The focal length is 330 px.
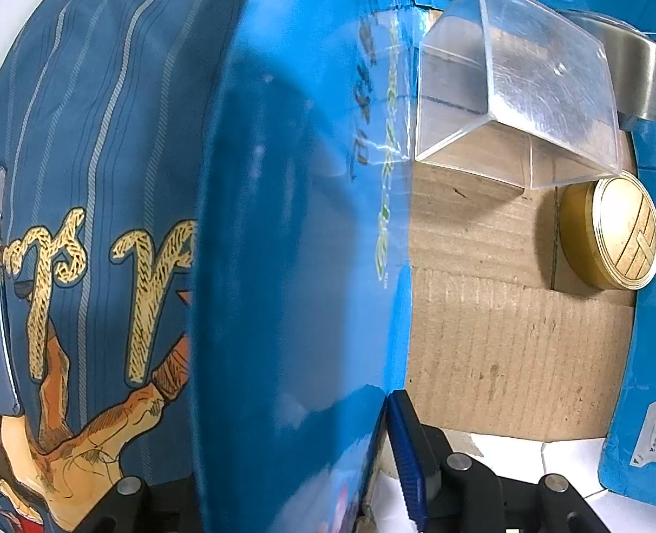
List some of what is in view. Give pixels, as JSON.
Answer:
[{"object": "clear plastic box", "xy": [513, 84]}, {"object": "gold round tin", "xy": [611, 229]}, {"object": "metal cup", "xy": [632, 72]}]

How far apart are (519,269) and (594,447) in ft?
0.654

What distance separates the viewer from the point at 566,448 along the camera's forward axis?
19.4 centimetres

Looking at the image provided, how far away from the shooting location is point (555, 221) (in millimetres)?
209

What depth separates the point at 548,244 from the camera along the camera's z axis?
20.6cm

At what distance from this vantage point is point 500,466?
7.36 inches

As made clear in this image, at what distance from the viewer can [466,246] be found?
202 mm

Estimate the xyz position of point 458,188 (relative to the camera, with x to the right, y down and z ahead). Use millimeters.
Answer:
(85, -54, 204)

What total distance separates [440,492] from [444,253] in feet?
0.515

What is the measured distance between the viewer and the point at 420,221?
20.0cm

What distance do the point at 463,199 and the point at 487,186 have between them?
0.024 meters

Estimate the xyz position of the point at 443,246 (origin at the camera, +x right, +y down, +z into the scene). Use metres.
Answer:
(0.072, -0.014, 0.200)

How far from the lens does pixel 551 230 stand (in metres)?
0.208

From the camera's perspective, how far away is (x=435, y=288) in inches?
7.74
